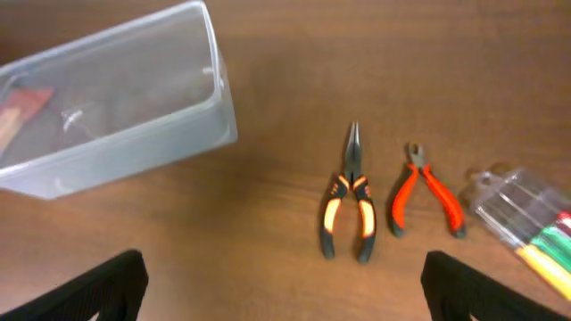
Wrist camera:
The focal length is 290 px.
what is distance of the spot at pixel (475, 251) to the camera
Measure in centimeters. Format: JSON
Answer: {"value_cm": 28.3}
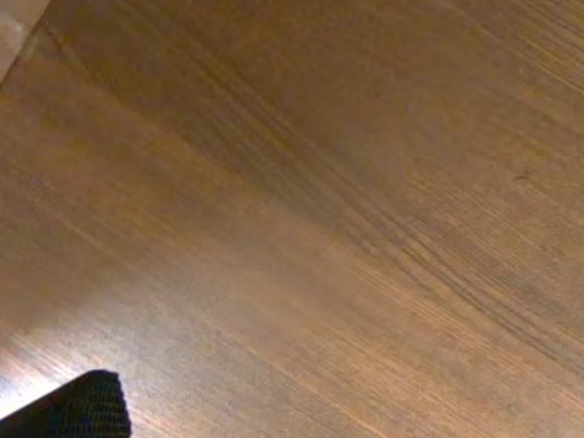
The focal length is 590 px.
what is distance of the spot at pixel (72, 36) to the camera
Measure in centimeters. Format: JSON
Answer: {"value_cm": 45.8}
